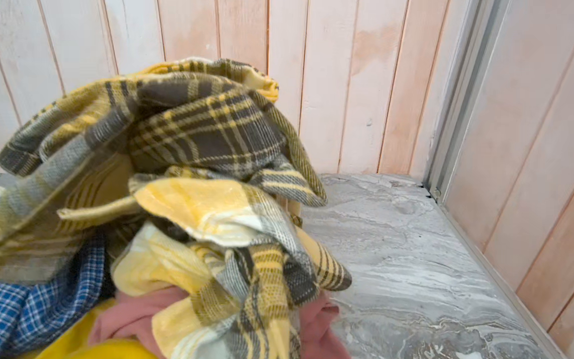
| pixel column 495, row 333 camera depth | 0.288 metres |
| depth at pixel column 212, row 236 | 0.146 metres |
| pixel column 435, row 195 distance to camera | 0.546 metres |
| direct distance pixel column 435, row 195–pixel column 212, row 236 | 0.487 metres |
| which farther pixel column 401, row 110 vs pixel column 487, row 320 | pixel column 401, row 110 |
